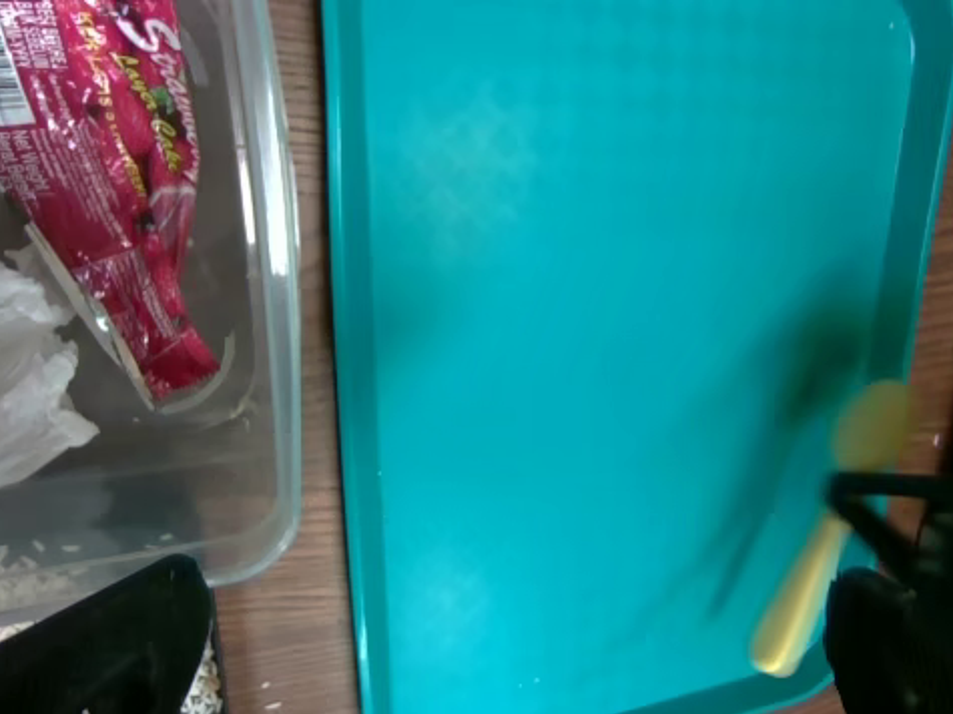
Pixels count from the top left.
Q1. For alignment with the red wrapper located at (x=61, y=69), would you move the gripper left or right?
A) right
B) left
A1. B

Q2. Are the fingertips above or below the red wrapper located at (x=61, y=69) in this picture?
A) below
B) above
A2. A

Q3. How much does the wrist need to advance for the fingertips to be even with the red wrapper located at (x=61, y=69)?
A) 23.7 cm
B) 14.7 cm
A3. B

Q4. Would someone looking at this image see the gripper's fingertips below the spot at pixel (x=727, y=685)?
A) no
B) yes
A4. A

